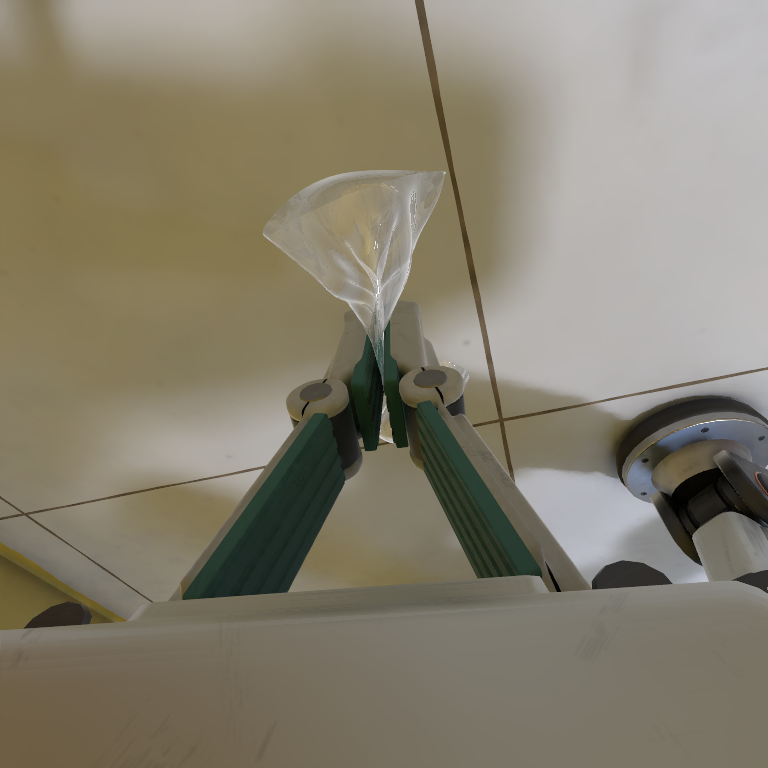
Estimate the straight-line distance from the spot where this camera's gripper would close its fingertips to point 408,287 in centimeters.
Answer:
9.4

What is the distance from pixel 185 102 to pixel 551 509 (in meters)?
0.372

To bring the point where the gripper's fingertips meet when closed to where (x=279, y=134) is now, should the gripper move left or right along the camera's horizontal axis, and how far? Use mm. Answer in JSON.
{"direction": "left", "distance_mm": 45}

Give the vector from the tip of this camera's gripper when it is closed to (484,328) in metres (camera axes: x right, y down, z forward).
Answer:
(0.057, -0.020, 0.102)

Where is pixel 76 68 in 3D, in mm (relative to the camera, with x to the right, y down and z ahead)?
(-122, -125, 189)

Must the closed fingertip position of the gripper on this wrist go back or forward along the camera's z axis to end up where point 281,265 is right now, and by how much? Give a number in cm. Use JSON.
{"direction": "forward", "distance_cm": 7.5}

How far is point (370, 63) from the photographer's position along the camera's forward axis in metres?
0.188

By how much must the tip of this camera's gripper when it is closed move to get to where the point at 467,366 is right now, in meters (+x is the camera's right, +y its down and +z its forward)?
(0.051, 0.001, 0.121)

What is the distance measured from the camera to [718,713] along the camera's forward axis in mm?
39

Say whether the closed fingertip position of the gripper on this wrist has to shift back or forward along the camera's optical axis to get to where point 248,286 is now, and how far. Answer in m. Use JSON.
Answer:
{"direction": "forward", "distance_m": 0.084}

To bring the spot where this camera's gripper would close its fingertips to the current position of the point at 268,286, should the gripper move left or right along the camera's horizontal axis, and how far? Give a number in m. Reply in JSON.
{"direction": "left", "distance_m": 0.062}

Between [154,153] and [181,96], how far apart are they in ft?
0.094

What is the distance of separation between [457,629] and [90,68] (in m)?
0.240

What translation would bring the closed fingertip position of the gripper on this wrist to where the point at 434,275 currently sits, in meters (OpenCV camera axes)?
(0.026, -0.045, 0.079)

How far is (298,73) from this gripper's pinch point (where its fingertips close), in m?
0.118

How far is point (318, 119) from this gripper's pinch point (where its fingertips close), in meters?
0.108

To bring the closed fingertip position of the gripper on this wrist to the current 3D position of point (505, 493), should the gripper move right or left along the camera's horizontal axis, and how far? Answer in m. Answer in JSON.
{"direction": "right", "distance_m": 0.022}

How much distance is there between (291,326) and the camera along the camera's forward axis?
27.3 centimetres

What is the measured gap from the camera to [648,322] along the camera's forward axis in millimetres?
271

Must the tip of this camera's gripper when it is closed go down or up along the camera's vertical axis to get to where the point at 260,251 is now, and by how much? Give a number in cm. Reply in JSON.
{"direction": "up", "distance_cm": 5.5}
